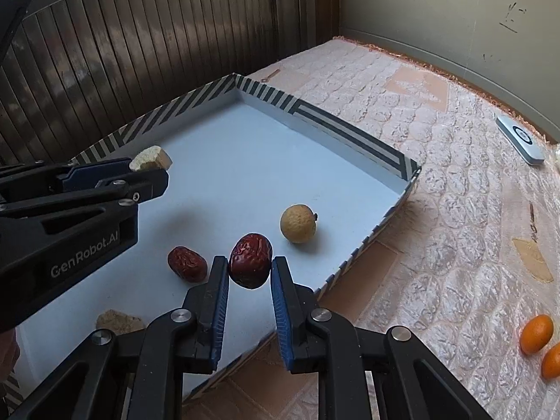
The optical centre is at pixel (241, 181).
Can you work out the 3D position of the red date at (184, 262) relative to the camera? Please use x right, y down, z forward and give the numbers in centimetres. (-3.6, 3.9, 15.5)
